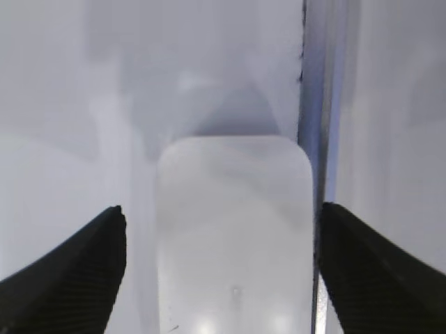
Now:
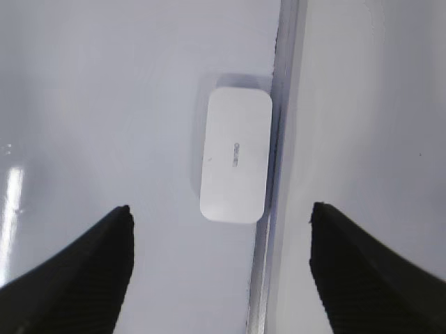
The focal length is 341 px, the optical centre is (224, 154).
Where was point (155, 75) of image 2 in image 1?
[39, 108]
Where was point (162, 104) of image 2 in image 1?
[63, 170]
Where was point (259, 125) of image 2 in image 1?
[283, 222]
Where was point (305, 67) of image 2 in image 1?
[360, 59]
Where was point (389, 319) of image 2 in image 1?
on the gripper
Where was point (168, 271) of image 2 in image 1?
out of view
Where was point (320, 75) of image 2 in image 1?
[392, 74]
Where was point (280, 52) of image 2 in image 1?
[308, 33]
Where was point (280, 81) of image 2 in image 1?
[312, 97]
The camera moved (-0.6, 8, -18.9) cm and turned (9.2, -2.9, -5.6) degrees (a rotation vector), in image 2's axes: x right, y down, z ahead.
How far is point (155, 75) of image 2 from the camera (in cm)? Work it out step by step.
In image 1: (39, 108)
Lens distortion: small
Corrected for the turn = (39, 108) rotated by (-9.2, 2.9, 5.6) degrees = (65, 147)
Shift in x = 65 - 155 = -90 px
Pixels from centre = 65 - 224 = -159 px
Depth = (focal length · move right - pixels from centre · move ahead) / shift = (341 · (-0.6) - (-159) · (-18.9)) / (-90) = (-204.6 - 3005.1) / (-90) = -3209.7 / (-90) = 35.7 cm
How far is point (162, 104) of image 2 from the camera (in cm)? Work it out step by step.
In image 1: (63, 170)
Lens distortion: small
Corrected for the turn = (63, 170) rotated by (-9.2, 2.9, 5.6) degrees = (78, 210)
Shift in y = 210 - 104 = 106 px
Pixels from centre = 210 - 154 = 56 px
Depth = (focal length · move down - pixels from centre · move ahead) / shift = (341 · 8 - 56 · (-18.9)) / 106 = (2728 - (-1058.4)) / 106 = 3786.4 / 106 = 35.7 cm
